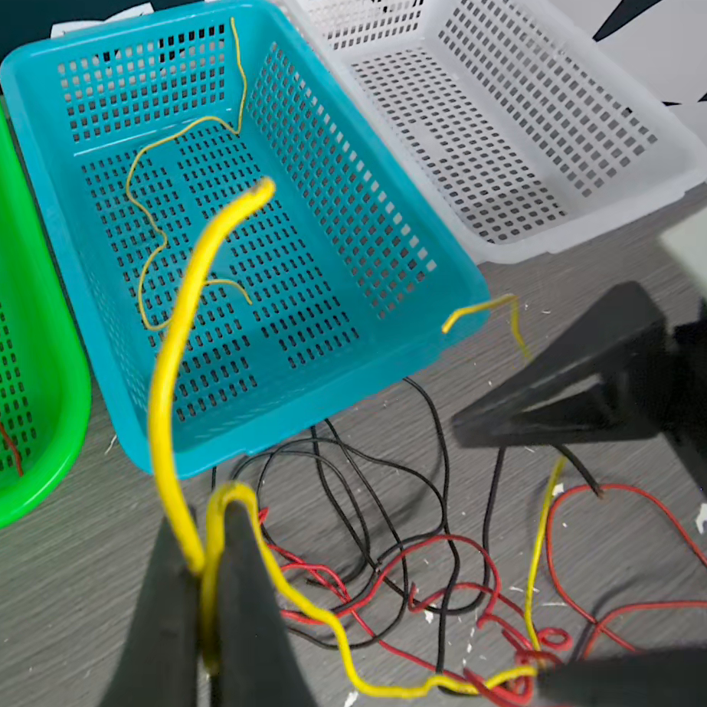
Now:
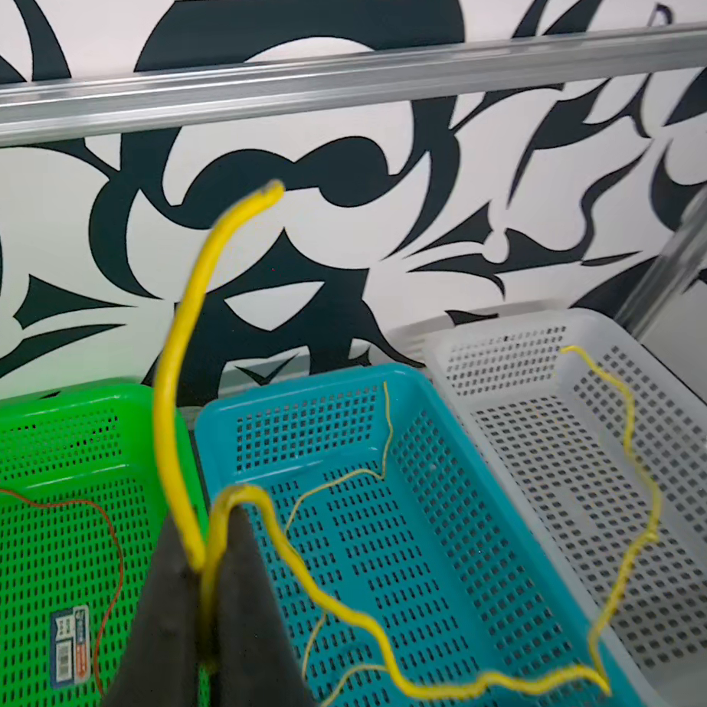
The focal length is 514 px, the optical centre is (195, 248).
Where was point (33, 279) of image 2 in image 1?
out of view
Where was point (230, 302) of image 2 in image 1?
out of view
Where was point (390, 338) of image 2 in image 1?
out of view
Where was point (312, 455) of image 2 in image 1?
[160, 119]
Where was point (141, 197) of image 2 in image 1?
out of view
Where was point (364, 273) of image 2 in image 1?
out of view
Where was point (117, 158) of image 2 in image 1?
out of view
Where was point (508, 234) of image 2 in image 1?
out of view
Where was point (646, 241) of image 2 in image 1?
out of view
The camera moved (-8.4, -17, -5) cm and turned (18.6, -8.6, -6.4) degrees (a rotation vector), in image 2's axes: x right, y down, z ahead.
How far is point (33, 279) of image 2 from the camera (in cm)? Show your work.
In image 1: out of view, so can't triangulate
Depth by eye ≈ 47.7 cm
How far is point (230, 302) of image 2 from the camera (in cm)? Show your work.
In image 1: out of view, so can't triangulate
Depth by eye ≈ 56.5 cm
